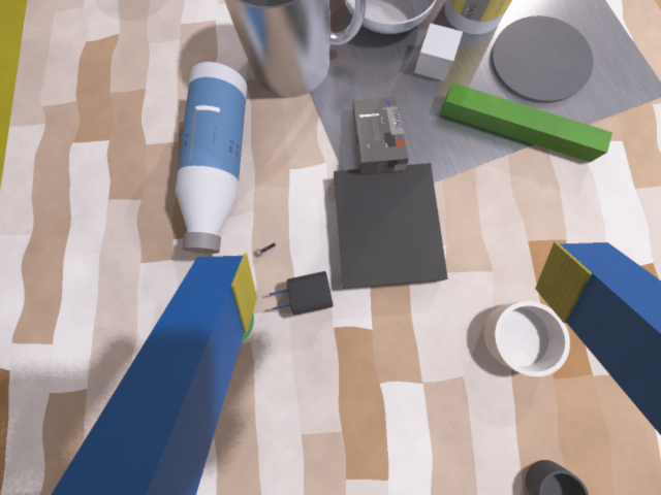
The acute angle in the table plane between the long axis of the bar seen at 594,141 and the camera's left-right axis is 21°.
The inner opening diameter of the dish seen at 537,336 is 5.1 centimetres.
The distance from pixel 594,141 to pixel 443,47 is 16.1 centimetres.
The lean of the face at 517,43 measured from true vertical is 90°.
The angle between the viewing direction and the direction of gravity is 11°.
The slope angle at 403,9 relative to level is 0°.
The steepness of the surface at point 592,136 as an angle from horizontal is 0°.
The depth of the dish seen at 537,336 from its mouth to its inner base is 1.9 centimetres.
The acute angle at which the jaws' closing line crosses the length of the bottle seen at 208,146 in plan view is 87°.
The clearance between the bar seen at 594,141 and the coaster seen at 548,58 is 2.3 centimetres.
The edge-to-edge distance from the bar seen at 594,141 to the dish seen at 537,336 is 15.2 centimetres.
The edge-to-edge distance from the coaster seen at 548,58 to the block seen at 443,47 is 3.9 centimetres.
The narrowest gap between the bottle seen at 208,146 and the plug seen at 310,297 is 5.6 centimetres.
